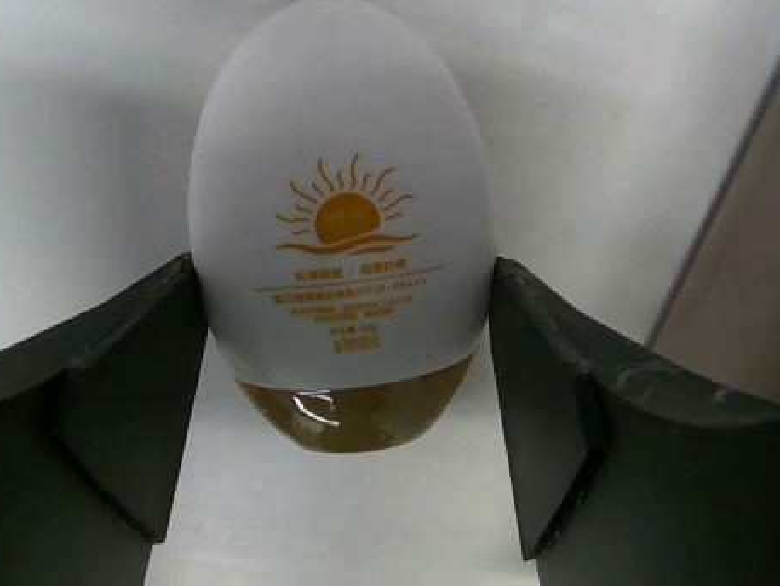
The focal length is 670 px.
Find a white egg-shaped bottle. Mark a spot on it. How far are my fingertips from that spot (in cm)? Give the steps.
Where the fingertips would meet: pixel (347, 272), depth ≈ 14.9 cm
White egg-shaped bottle: pixel (341, 186), depth ≈ 12.1 cm
Forward = object depth - fingertip depth = 12.1 - 14.9 = -2.8 cm
Right of the fingertips ≈ 0.0 cm
Down from the fingertips ≈ -1.9 cm
Total distance = sqrt(forward^2 + right^2 + down^2) = sqrt((-2.8)^2 + 0.0^2 + (-1.9)^2) = 3.4 cm
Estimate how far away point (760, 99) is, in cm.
13.7
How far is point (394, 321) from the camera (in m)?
0.130
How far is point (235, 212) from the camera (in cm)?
12.3
